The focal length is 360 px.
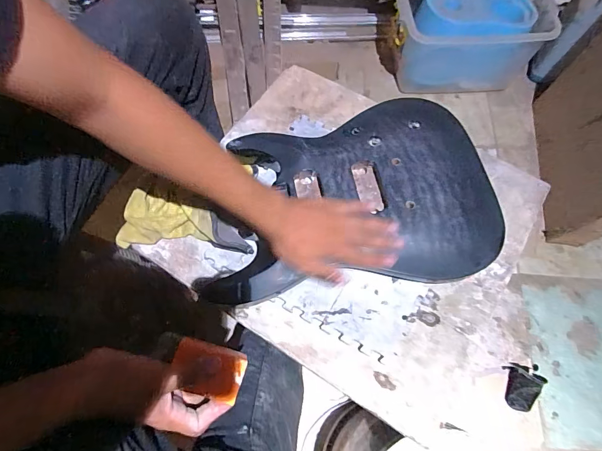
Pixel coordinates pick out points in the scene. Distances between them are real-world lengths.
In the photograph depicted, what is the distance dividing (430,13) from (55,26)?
1048 millimetres

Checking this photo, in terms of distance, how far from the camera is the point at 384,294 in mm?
514

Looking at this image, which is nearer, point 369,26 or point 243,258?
point 243,258

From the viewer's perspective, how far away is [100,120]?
1.054 feet

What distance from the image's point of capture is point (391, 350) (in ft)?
1.611

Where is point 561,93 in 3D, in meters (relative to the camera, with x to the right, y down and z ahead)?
(0.741, -0.376, 1.024)

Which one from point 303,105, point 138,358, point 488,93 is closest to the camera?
point 138,358

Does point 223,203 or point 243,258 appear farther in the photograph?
point 243,258

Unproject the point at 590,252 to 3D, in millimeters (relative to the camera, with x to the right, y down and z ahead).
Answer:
(779, 74, 967)

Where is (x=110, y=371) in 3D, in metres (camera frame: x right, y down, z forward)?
(-0.177, 0.136, 0.335)

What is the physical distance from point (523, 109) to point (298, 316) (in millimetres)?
1075

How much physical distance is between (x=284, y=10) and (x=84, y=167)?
115.4 cm

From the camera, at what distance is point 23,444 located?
0.298m

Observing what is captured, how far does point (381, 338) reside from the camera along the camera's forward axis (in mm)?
494

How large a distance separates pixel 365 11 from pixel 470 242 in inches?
43.30

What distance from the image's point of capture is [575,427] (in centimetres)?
83.1

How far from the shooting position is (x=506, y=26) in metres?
0.988

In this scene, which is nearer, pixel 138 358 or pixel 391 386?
pixel 138 358

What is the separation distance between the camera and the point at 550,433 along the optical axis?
2.701ft

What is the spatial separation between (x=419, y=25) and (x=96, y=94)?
101.3cm

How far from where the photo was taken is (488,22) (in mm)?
994

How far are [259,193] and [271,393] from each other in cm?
26.0

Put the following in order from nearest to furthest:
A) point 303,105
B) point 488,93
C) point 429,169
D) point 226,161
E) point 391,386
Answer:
point 226,161
point 391,386
point 429,169
point 303,105
point 488,93
